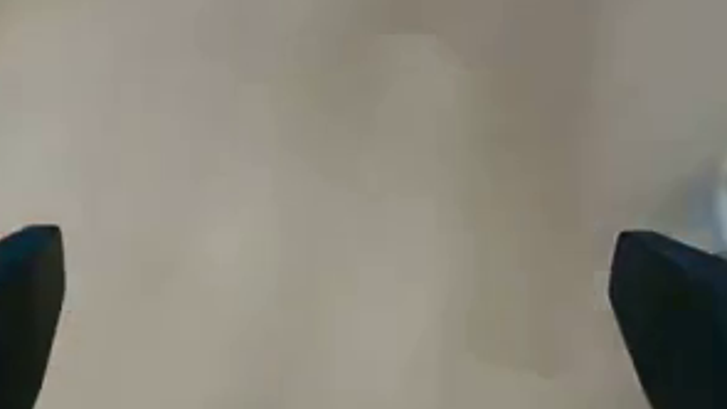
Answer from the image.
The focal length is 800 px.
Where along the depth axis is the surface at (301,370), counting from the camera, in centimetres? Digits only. 29.5
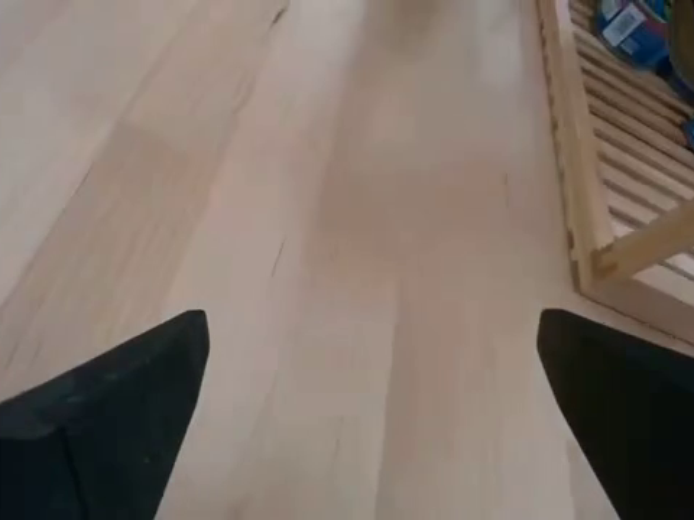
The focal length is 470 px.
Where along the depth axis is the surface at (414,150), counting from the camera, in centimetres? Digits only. 26.9
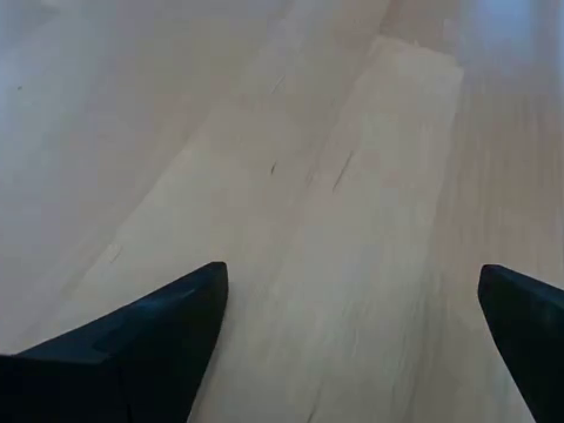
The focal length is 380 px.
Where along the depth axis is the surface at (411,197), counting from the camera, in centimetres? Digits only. 13.5
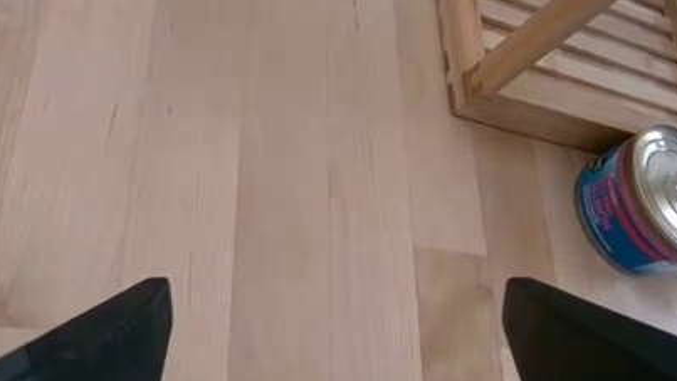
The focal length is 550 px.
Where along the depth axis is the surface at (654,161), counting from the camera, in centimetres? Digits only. 32.2
